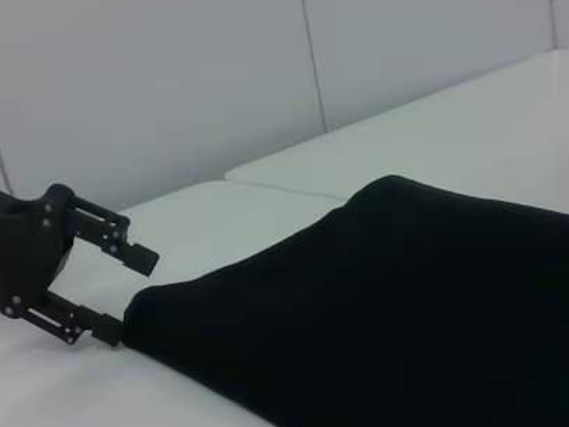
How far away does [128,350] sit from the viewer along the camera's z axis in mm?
536

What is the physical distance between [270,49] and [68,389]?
600mm

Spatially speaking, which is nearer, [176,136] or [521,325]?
[521,325]

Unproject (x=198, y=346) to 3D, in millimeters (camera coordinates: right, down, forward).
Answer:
(-51, 78, 500)

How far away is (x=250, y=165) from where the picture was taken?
962 millimetres

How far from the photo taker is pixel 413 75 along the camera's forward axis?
1.125 meters

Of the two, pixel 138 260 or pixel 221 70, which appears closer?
pixel 138 260

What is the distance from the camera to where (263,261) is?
61.6cm

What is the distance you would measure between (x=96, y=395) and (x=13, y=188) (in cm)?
44.5

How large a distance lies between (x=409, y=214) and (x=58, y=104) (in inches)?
16.52

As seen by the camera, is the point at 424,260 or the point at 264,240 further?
the point at 264,240

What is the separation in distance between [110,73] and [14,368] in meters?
0.442

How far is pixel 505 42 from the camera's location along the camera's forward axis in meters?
1.198

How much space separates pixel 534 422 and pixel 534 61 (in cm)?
92.1

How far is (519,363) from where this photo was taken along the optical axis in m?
0.420

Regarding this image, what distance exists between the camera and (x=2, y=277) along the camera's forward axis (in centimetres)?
51.5

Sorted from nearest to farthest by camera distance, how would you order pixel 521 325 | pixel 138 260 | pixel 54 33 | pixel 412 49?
pixel 521 325, pixel 138 260, pixel 54 33, pixel 412 49

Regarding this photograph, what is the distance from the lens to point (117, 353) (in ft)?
1.759

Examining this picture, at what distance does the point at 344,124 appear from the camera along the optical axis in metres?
1.079

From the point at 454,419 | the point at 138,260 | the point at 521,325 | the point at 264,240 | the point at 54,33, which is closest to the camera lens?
the point at 454,419

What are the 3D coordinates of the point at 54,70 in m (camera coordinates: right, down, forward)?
(-0.239, -0.148, 0.879)

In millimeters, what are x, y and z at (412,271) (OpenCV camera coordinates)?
(83, 38, 557)

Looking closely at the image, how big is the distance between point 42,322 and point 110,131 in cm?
41.7
